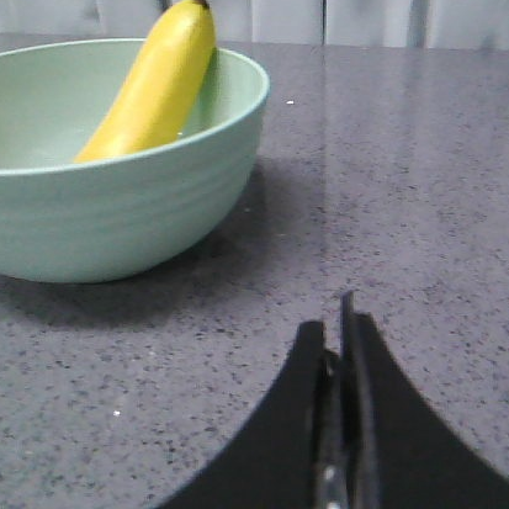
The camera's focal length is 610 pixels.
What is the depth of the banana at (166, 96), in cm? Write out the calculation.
Actual span ≈ 4.1 cm
Opposite edges: (129, 74), (190, 110)
Apparent span = √((190 - 129)² + (110 - 74)²) = 71 px
Distance from the camera = focal length · actual span / apparent span = 610 · 4.1 / 71 = 35.2 cm
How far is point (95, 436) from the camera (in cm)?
24.5
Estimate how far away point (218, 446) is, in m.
0.240
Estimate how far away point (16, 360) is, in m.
0.282
